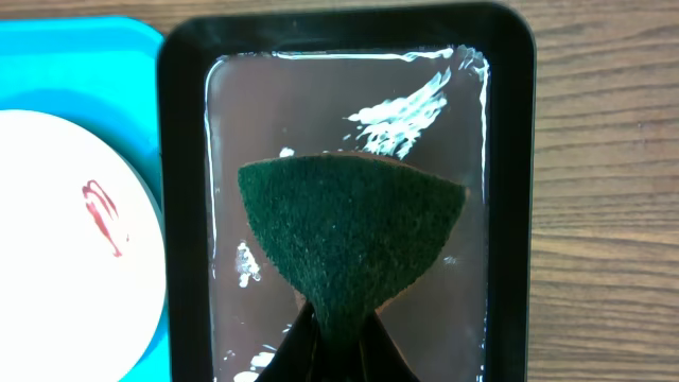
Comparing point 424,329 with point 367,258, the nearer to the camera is point 367,258.
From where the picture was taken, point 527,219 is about 0.17 metres away.
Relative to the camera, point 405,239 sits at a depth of 0.08 metres.
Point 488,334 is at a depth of 0.21 metres.
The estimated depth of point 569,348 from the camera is 0.21 metres.
